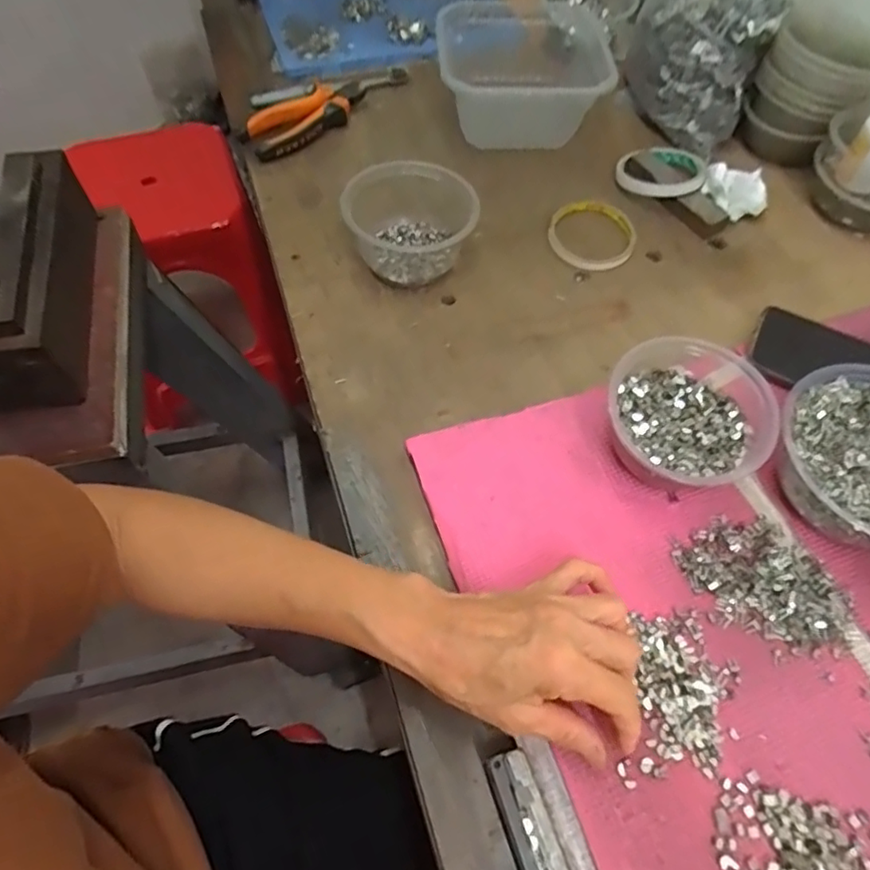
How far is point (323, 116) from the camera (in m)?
0.66
